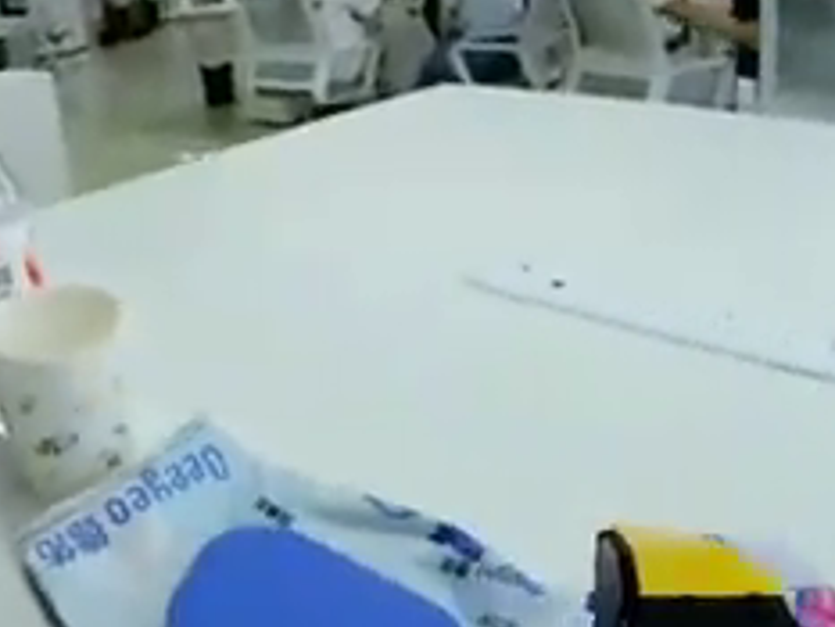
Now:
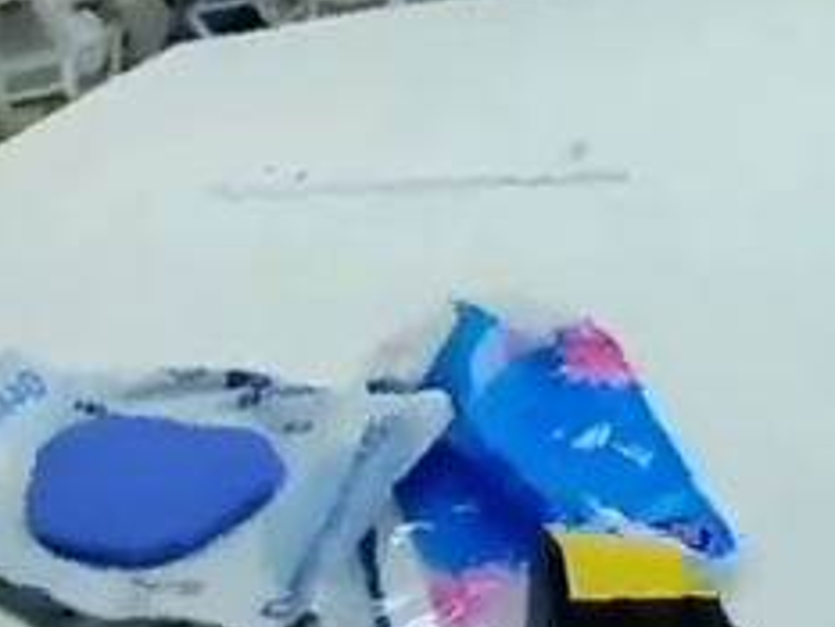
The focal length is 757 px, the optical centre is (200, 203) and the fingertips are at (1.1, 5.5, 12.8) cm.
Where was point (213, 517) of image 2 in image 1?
out of view
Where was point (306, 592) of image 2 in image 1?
out of view
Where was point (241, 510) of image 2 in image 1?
out of view
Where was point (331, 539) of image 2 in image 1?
out of view
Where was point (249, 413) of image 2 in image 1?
[448, 585]
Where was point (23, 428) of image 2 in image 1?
[192, 511]
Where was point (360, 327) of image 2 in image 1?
[590, 512]
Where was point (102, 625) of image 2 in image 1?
out of view
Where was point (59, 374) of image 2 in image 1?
[248, 459]
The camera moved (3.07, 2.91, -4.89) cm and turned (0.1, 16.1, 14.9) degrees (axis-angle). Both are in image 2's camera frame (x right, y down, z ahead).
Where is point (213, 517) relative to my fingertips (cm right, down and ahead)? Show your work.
In image 1: out of view, so can't triangulate
Depth by eye ≈ 24.1 cm
Right of the camera ≈ 0.4 cm
Down from the camera ≈ 10.7 cm
From the fingertips = (right, down, depth) - fingertips = (0.4, 10.7, 24.1) - (1.1, 5.5, 12.8) = (-0.7, 5.2, 11.3) cm
Would closing now pinch that exact spot? no
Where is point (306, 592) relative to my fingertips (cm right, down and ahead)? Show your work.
In image 1: out of view, so can't triangulate
Depth by eye ≈ 18.7 cm
Right of the camera ≈ 2.9 cm
Down from the camera ≈ 10.7 cm
From the fingertips = (right, down, depth) - fingertips = (2.9, 10.7, 18.7) - (1.1, 5.5, 12.8) = (1.8, 5.2, 5.9) cm
Would closing now pinch that exact spot? no
